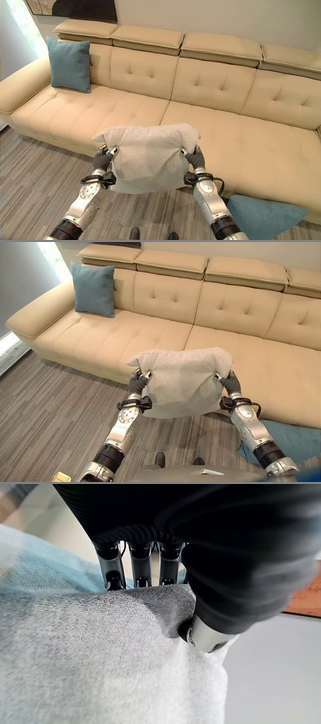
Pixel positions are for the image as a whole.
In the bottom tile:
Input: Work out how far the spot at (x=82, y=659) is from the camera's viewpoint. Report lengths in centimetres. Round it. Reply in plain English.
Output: Measured from the camera, the spot at (x=82, y=659) is 10 centimetres away.
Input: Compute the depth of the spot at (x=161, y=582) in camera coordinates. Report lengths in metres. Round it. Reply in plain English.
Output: Looking through the camera, the spot at (x=161, y=582) is about 0.17 metres away.
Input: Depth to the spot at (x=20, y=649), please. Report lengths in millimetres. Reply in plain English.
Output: The spot at (x=20, y=649) appears at a camera distance of 88 millimetres.
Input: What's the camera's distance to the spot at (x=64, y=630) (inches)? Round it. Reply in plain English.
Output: The z-distance from the camera to the spot at (x=64, y=630) is 4 inches.
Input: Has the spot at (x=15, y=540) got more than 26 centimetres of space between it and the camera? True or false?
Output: false
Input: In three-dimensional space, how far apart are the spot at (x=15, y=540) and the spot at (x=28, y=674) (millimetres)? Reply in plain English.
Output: The distance separating the spot at (x=15, y=540) and the spot at (x=28, y=674) is roughly 127 millimetres.
